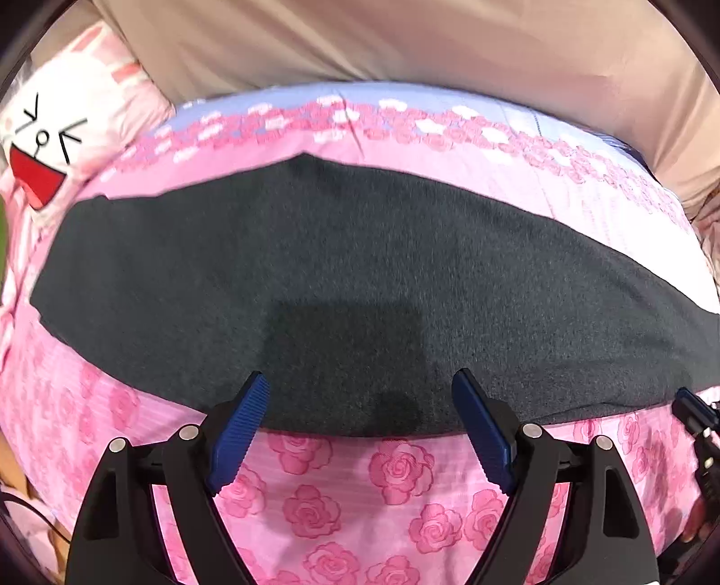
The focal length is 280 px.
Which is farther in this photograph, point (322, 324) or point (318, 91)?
point (318, 91)

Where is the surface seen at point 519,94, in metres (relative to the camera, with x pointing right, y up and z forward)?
(0.263, 0.343, 0.309)

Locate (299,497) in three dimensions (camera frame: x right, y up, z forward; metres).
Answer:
(-0.034, -0.110, 0.126)

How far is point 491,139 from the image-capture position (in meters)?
0.286

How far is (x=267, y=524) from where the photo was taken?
4.57 inches

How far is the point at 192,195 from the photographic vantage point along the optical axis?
0.215 meters

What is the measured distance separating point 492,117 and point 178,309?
458mm

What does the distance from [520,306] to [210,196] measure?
275 mm

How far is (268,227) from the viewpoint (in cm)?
20.3

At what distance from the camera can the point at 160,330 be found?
0.162m

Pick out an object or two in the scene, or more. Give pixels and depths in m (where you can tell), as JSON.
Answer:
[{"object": "beige cloth", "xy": [405, 40]}, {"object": "pink rose bedsheet", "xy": [360, 495], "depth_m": 0.128}, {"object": "cartoon-face pillow", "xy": [59, 134]}]

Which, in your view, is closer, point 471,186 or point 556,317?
point 556,317

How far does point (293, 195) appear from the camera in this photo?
0.713 feet

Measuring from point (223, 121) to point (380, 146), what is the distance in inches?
10.21

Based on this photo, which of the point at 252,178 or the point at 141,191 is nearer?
the point at 252,178

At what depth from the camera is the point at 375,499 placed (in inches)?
4.98

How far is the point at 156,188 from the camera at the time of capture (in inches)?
9.95
